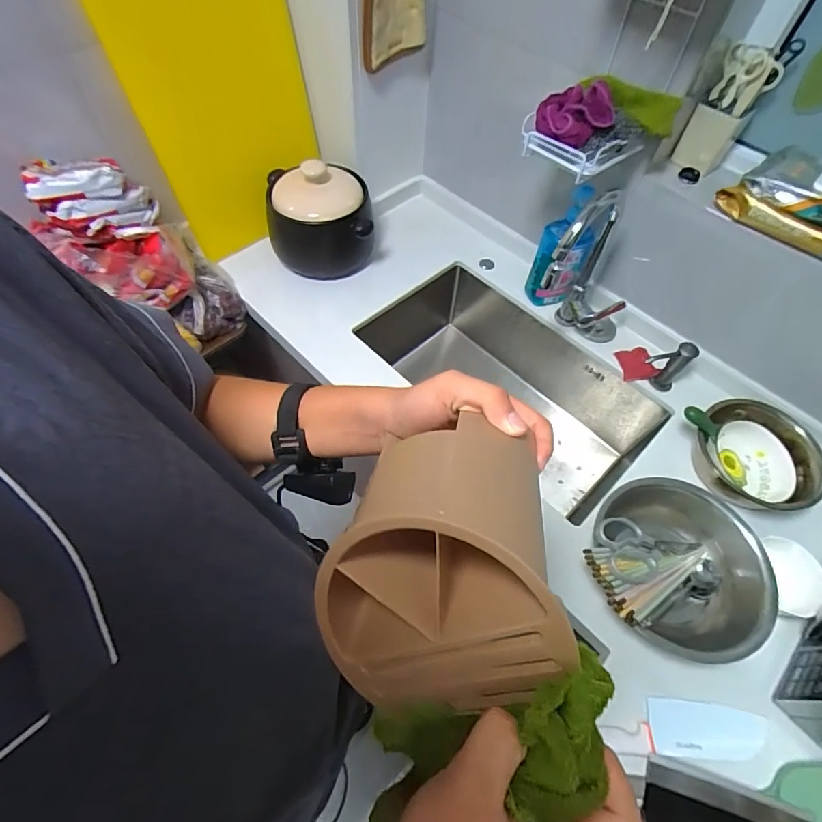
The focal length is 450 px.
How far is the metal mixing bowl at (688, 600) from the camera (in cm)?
69.4
